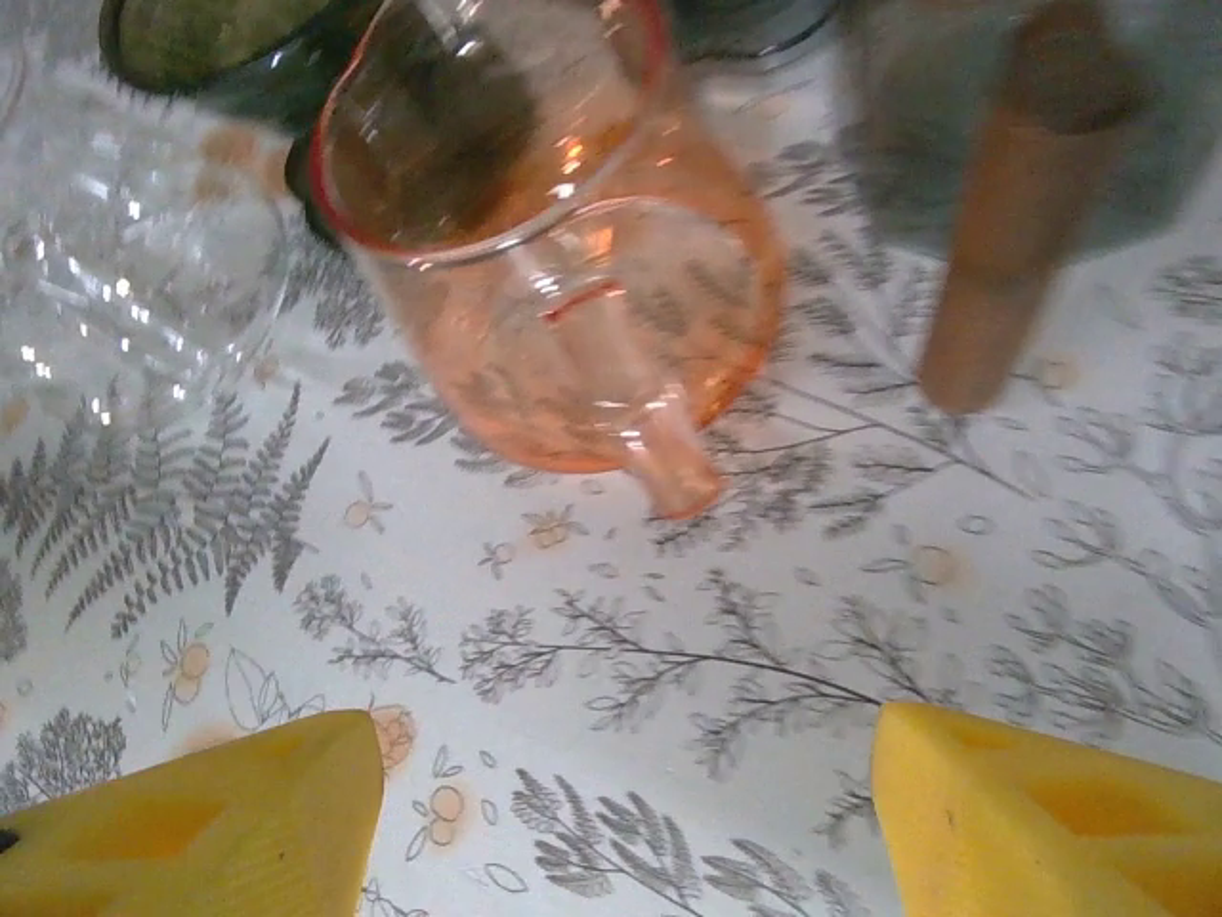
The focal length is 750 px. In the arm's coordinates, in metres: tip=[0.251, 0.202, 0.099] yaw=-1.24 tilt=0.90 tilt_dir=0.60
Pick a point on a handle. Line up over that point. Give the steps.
Handle: pixel (1012, 230)
Where the gripper would land: (746, 762)
Error right in the picture ≈ 0.061 m
Error up in the picture ≈ 0.072 m
Picture right, in the arm's axes = (cos(yaw), sin(yaw)) = (cos(-1.24), sin(-1.24)) = (0.325, -0.946)
Picture up, in the arm's axes = (-sin(yaw), cos(yaw)) = (0.946, 0.325)
Move = error right · picture right + error up · picture up = 0.061 · (0.325, -0.946) + 0.072 · (0.946, 0.325) = (0.088, -0.034) m
New position = tip + move = (0.251, 0.202) + (0.088, -0.034) = (0.339, 0.168) m
Length of the move = √(0.088² + (-0.034)²) = 0.094 m
Lined up to begin with (within 0.02 m)? 0.094 ≥ 0.02, so no
